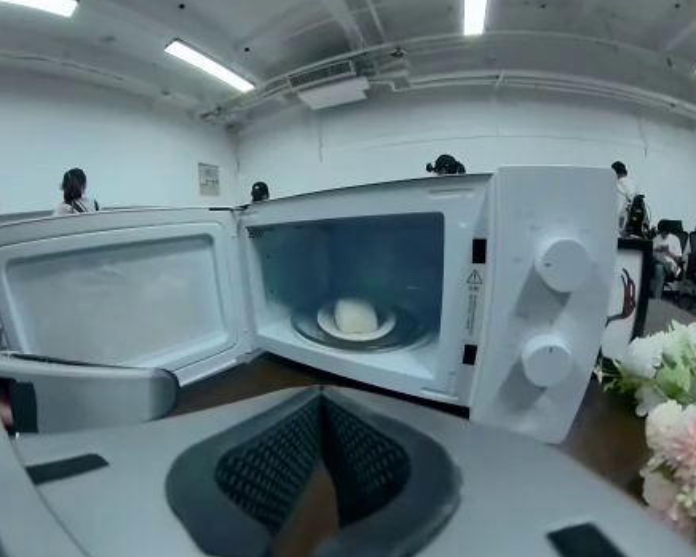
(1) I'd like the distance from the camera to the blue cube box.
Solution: Can't see any blue cube box
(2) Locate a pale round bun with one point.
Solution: 359,319
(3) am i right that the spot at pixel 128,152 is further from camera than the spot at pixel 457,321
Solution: Yes
